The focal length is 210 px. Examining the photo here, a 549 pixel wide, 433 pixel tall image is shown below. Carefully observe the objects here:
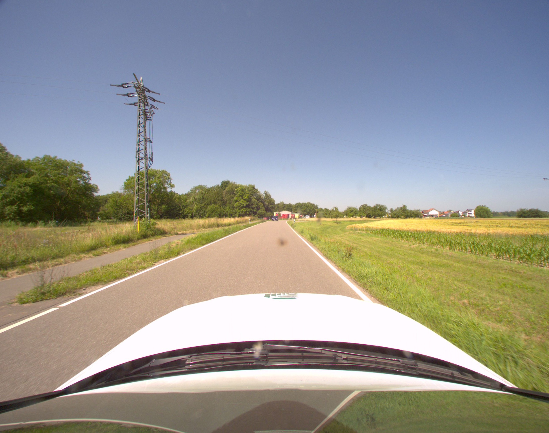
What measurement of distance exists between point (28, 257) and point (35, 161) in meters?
47.7

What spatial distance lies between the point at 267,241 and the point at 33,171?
45800 millimetres

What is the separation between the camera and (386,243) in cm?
1679

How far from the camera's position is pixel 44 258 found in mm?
8154

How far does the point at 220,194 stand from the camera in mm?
74983

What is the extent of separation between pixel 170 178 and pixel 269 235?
214 ft

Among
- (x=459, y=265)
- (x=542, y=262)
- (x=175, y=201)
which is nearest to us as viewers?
(x=459, y=265)

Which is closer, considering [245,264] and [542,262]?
[245,264]

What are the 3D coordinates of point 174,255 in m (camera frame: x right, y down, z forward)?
(-4.28, 1.62, 8.45)

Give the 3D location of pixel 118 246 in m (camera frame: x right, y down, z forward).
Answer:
(-9.68, 1.86, 12.42)

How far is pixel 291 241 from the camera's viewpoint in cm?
1226

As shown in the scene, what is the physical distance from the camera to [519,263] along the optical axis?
9.18 m

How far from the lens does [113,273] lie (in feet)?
18.4

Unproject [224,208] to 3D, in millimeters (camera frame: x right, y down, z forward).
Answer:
(-19513, -2256, 74566)

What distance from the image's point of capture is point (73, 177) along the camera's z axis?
122 feet

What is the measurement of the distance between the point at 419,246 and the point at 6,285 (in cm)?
1911

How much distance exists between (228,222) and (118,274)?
31.6 m

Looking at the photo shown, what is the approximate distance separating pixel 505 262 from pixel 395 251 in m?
4.70

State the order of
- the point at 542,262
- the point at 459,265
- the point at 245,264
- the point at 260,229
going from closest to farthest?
the point at 245,264, the point at 459,265, the point at 542,262, the point at 260,229

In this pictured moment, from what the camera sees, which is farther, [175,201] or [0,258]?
[175,201]

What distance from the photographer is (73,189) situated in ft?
119

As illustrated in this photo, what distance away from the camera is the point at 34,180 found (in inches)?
1164

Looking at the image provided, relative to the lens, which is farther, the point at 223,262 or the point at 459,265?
the point at 459,265
